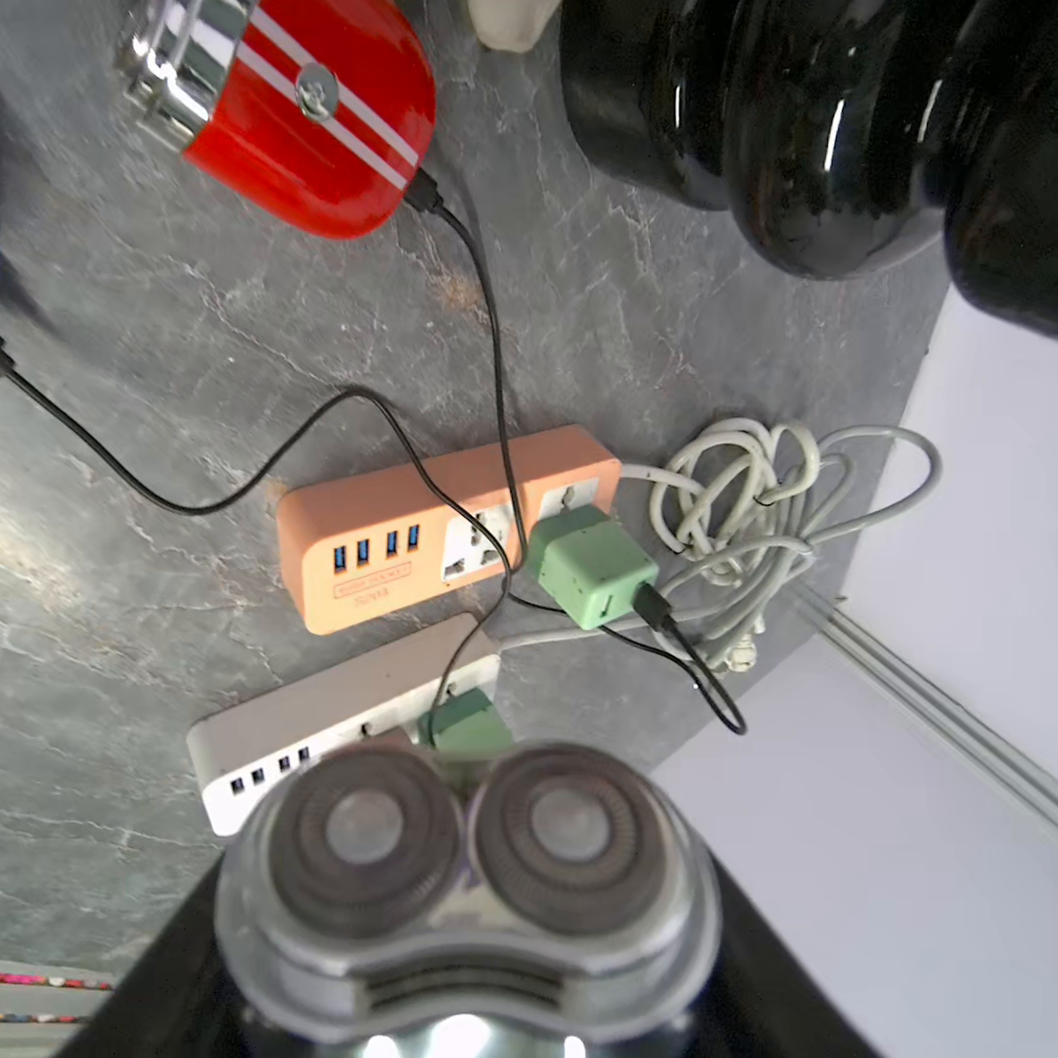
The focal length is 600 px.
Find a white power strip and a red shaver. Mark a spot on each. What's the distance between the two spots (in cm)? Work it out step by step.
White power strip: at (252, 743), depth ≈ 27.7 cm
Red shaver: at (282, 82), depth ≈ 13.4 cm
Difference across the image ≈ 19.6 cm
Depth difference = 27.7 - 13.4 = 14.3 cm
Straight-line distance = √(difference across the image² + depth difference²) = √(19.6² + 14.3²) = 24.3 cm
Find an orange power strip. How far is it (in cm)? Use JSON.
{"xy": [377, 547], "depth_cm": 23.4}
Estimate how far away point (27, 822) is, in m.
0.26
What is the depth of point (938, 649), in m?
0.70
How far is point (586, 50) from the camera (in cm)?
18.8
